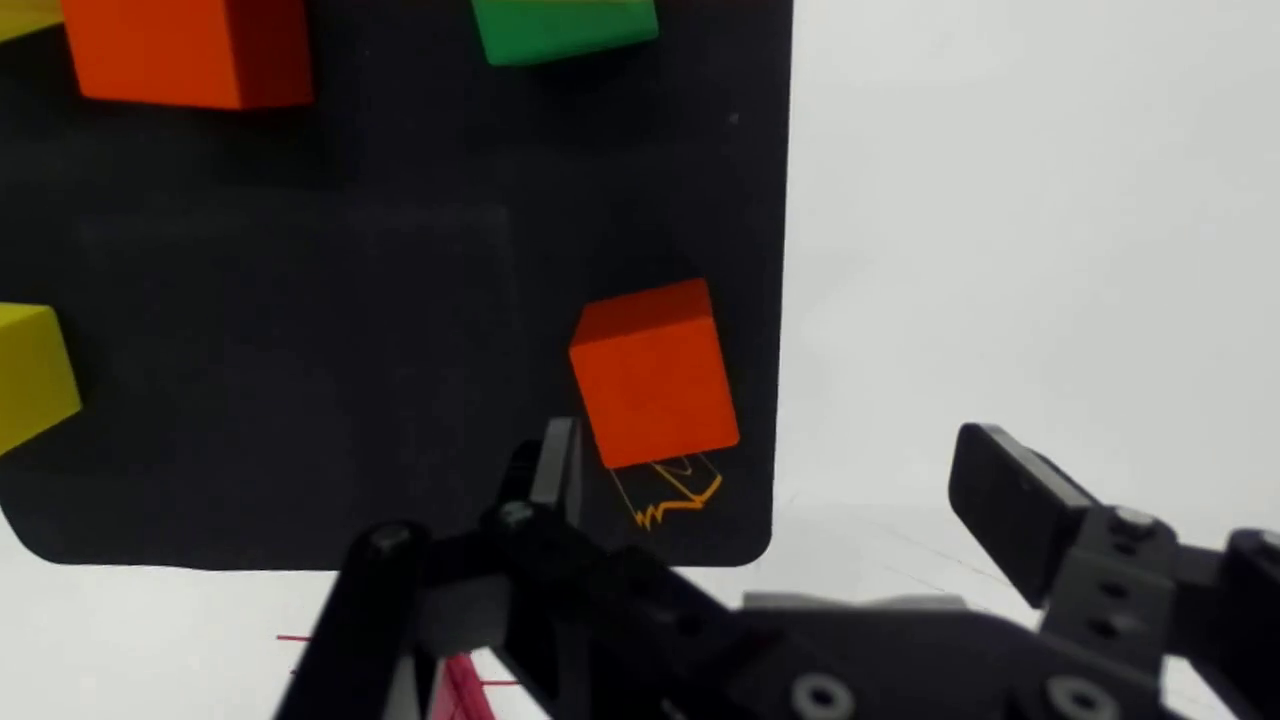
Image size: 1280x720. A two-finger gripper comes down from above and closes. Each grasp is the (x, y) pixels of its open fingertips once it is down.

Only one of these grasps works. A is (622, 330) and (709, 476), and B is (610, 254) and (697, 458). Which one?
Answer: B

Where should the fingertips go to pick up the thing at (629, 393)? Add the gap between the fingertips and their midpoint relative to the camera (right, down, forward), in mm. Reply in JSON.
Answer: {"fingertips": [[566, 384], [750, 339]], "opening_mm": 70, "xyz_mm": [6, 0, 269]}

